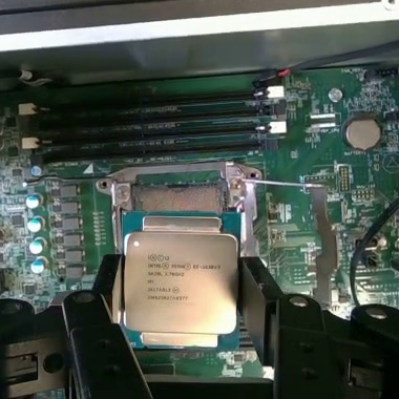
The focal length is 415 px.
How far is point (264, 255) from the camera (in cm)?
25.9
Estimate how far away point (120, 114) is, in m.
0.260
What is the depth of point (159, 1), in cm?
10.7
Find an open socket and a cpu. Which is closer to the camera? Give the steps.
Open socket: at (176, 194), depth ~ 25.5 cm
Cpu: at (180, 284), depth ~ 14.1 cm
Depths: 14.1 < 25.5
Closer: cpu
